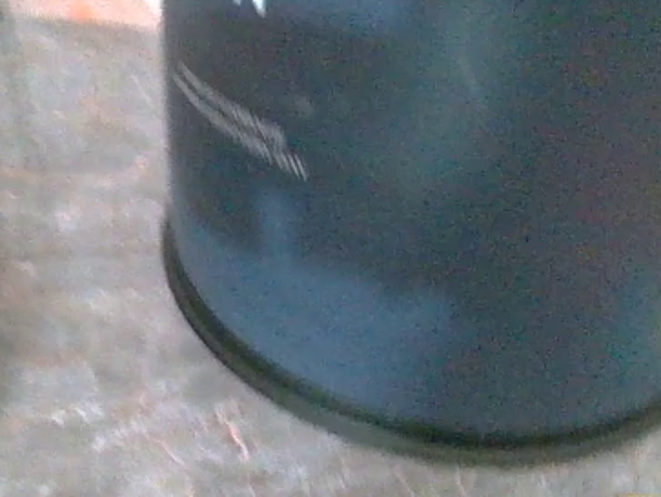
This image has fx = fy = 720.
<question>Looking at this photo, what's the depth of the spot at (423, 226)?
[A] 13 centimetres [B] 9 centimetres [C] 19 centimetres [D] 26 centimetres</question>
<answer>[C] 19 centimetres</answer>
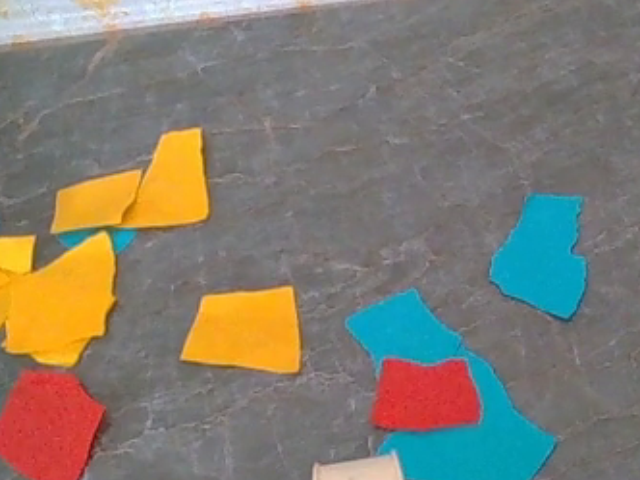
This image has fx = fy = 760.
<question>Looking at this photo, what's the depth of the spot at (39, 409)?
[A] 392 centimetres [B] 84 centimetres [C] 39 centimetres [D] 181 centimetres</question>
<answer>[C] 39 centimetres</answer>
